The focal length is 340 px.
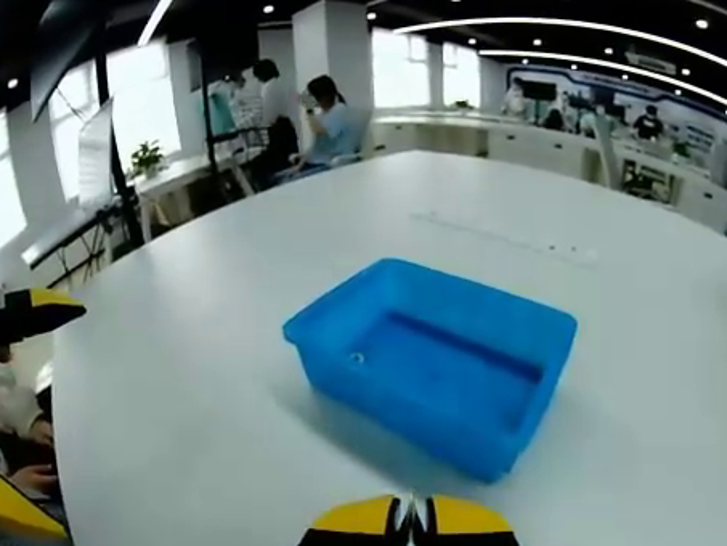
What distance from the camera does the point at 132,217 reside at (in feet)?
2.50

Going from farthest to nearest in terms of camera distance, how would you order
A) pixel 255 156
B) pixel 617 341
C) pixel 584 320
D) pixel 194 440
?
pixel 255 156 > pixel 584 320 > pixel 617 341 > pixel 194 440

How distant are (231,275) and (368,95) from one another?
13.771ft

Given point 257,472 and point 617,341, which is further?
point 617,341

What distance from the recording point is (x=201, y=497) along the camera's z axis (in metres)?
0.16

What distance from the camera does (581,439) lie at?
16.8cm

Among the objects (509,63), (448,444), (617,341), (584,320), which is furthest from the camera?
(509,63)

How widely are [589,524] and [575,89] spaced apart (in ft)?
20.15

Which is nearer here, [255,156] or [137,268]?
[137,268]

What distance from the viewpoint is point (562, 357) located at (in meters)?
0.17

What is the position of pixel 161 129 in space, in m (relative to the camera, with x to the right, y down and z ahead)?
(-2.658, -1.969, 3.591)

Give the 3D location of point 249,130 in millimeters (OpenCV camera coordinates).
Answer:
(-635, -794, 1686)

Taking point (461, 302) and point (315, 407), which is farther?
point (461, 302)

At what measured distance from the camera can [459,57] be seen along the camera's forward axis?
5102 millimetres

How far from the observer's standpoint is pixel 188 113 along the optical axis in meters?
3.76

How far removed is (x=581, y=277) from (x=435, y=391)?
252 mm

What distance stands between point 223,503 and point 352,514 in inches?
5.37

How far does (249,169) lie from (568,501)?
2462 millimetres

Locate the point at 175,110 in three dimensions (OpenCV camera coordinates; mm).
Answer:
(-2510, -2238, 3634)

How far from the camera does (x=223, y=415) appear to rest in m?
0.22

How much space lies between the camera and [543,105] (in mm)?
4343

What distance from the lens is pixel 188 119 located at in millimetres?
3794

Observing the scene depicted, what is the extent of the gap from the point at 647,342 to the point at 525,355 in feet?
0.48
